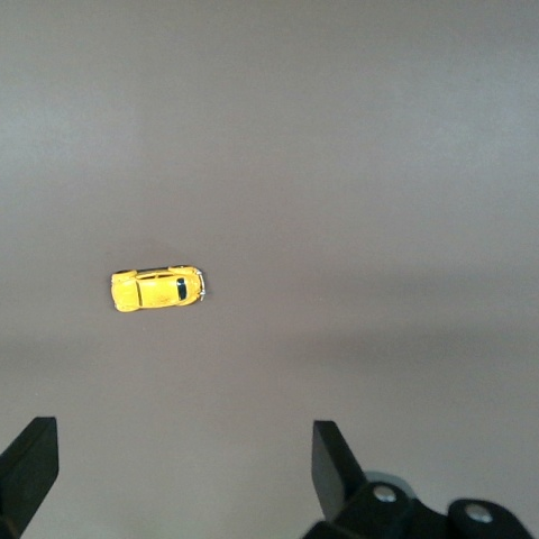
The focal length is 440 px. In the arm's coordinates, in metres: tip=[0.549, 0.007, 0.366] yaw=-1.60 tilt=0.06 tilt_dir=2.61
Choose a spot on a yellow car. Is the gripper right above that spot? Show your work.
Yellow car: pixel (175, 285)
Going straight down, the gripper lands at: (213, 270)
Gap right in the picture ≈ -0.043 m
Gap up in the picture ≈ -0.012 m
Picture right, in the arm's axes = (cos(yaw), sin(yaw)) = (cos(-1.60), sin(-1.60)) = (-0.029, -1.000)
Picture up, in the arm's axes = (-sin(yaw), cos(yaw)) = (1.000, -0.029)
Move = gap right × picture right + gap up × picture up = -0.043 × (-0.029, -1.000) + (-0.012) × (1.000, -0.029) = (-0.011, 0.043) m
Target = tip + move = (0.549, 0.007) + (-0.011, 0.043) = (0.538, 0.050) m
Distance to move = √((-0.011)² + 0.043²) = 0.044 m
Lined up (within 0.02 m)? 0.044 ≥ 0.02, so no
